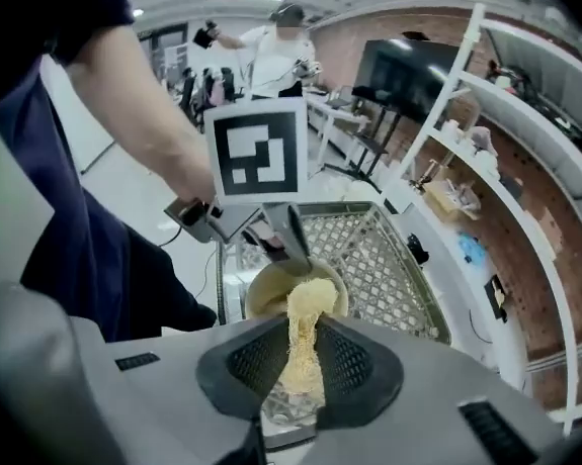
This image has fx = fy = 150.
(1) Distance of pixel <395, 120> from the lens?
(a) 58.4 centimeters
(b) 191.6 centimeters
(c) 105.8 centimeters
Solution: c
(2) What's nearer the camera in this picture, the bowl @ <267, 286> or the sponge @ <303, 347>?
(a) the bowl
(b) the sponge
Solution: b
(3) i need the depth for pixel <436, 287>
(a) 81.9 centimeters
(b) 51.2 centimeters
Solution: a
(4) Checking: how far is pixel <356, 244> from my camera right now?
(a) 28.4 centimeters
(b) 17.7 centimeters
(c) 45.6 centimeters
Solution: c
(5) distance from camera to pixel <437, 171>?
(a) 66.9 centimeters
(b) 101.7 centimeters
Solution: a
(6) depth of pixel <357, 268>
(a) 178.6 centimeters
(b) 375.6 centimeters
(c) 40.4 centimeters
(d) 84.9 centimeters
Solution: c
